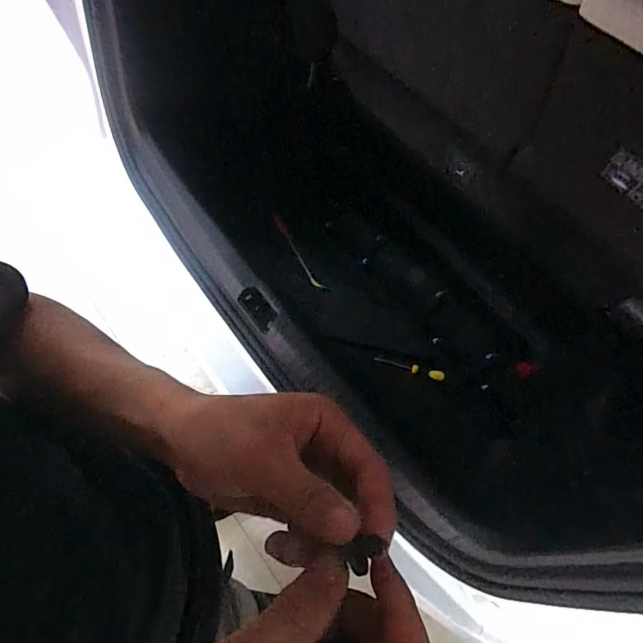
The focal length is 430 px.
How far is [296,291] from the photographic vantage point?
1330 millimetres

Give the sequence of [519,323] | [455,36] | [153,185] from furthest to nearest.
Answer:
[519,323]
[153,185]
[455,36]

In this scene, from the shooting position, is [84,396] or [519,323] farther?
[519,323]

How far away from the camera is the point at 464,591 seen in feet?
2.42

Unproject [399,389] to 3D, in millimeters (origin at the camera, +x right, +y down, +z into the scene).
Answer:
(213, 183, 1197)

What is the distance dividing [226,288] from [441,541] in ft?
2.04

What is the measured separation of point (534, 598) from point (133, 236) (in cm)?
99.2

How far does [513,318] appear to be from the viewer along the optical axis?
3.762ft

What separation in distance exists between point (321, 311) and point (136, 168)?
0.66m

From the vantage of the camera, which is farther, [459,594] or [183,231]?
[183,231]

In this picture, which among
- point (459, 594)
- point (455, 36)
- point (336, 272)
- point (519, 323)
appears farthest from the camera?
point (336, 272)

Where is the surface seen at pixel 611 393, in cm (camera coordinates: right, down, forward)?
(64.1, 15.7, 99.0)

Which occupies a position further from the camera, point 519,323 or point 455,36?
point 519,323

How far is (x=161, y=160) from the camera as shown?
3.292 feet

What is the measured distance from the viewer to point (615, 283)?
101.6 cm

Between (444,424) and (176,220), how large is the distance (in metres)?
0.85

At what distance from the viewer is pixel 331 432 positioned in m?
0.24

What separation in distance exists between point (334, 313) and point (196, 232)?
1.733ft

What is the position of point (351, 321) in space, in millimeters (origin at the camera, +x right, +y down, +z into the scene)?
(90, -3, 1323)

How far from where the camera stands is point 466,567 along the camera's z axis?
70.8 cm

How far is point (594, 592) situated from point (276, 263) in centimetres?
104.9

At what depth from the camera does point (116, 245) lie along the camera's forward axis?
1.01 meters

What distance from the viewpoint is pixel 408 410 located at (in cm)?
118.7
